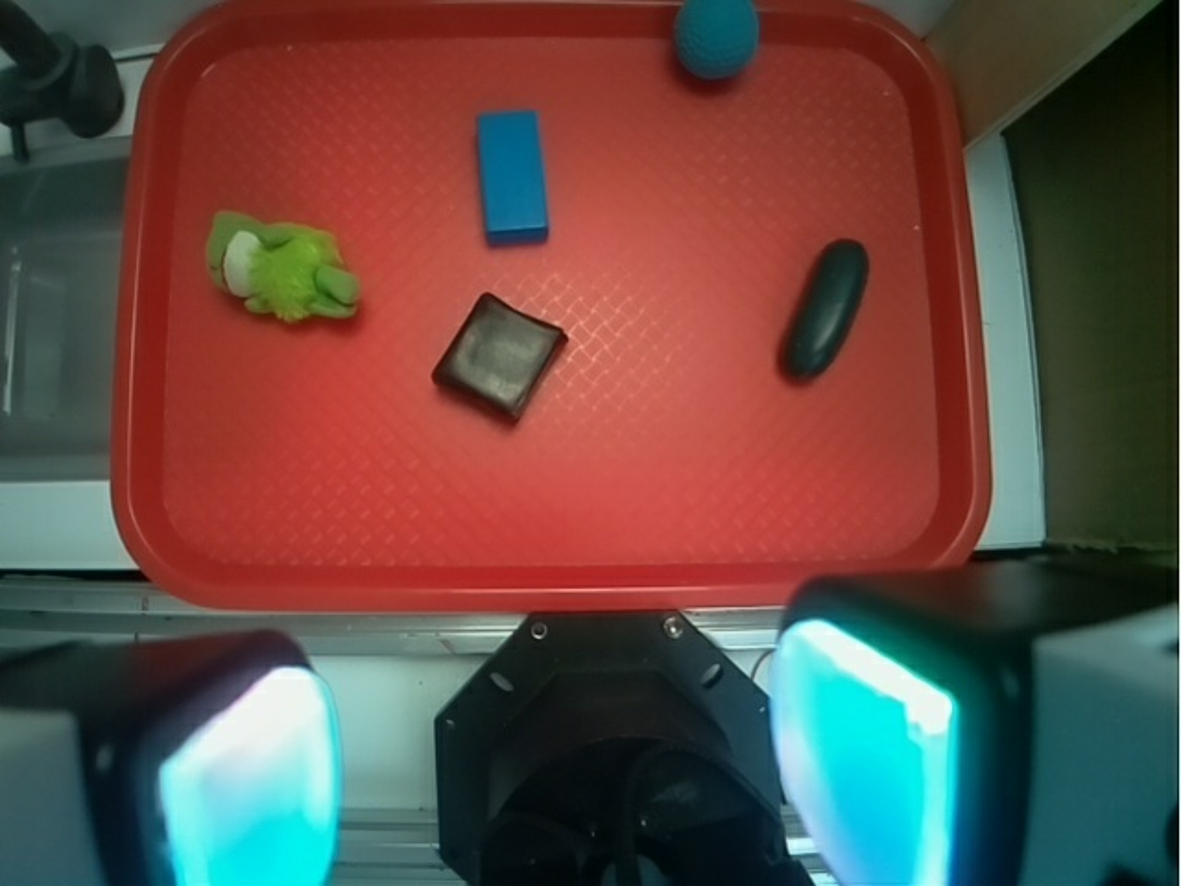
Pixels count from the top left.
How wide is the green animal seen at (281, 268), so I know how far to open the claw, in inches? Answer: 1.6 in
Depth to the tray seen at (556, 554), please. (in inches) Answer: 10.7 in
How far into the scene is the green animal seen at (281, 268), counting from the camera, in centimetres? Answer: 24.8 cm
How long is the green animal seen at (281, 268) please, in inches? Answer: 2.6 in
